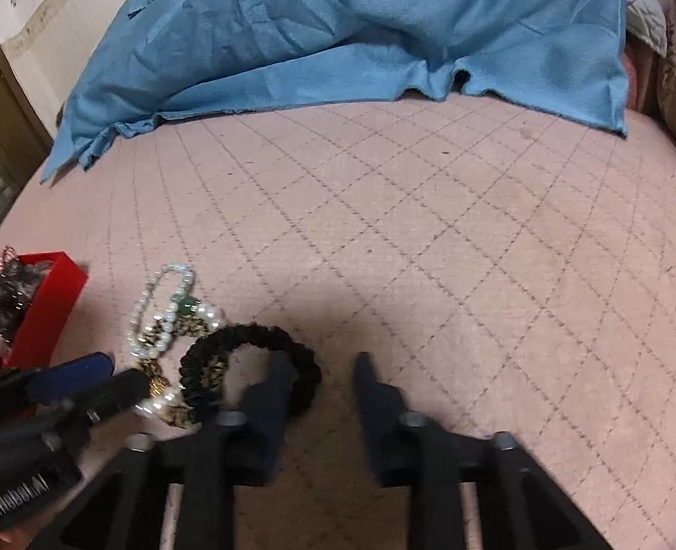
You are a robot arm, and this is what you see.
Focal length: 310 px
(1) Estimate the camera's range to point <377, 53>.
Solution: Roughly 28.6cm from the viewpoint.
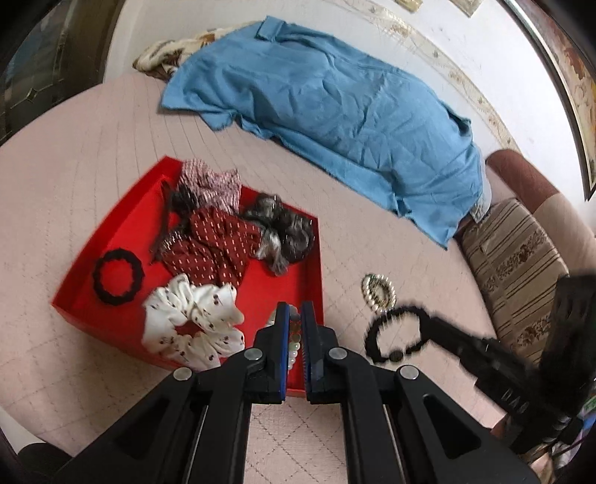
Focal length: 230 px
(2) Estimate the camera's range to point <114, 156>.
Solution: Roughly 24.9cm from the viewpoint.
